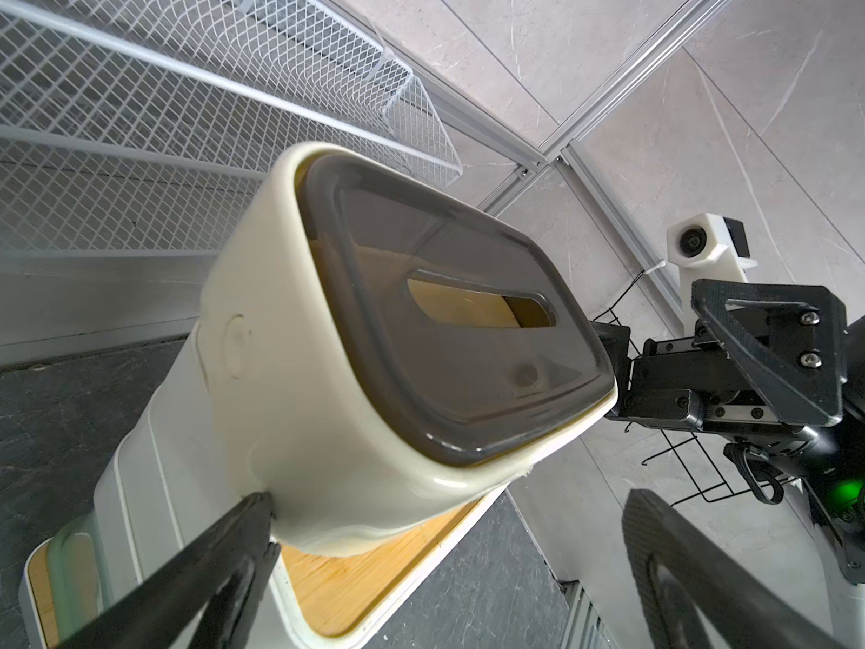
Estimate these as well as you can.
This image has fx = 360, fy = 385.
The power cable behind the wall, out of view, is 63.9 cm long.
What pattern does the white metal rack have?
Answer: The rack has a diamond-shaped mesh pattern.
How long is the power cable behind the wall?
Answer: 63.9 cm
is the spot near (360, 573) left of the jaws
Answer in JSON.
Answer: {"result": true}
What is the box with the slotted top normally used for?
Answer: It is normally used for holding and dispensing tissues.
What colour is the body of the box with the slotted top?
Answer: The body of the box is cream.
